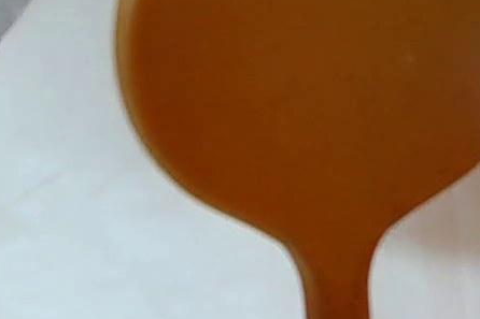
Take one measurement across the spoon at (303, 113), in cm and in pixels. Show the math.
True size: about 4.0 cm
Endpoints: (117, 32), (455, 180)
Apparent size = sqrt((455 - 117)^2 + (180 - 32)^2) = 369 px
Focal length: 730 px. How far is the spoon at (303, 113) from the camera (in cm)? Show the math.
Depth = focal length * true size / apparent size = 730 * 4.0 / 369 = 7.9 cm
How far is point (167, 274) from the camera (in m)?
0.147
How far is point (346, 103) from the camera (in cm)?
7.6
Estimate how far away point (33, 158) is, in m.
0.150
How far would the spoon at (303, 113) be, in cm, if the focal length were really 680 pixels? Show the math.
Depth = focal length * true size / apparent size = 680 * 4.0 / 369 = 7.4 cm
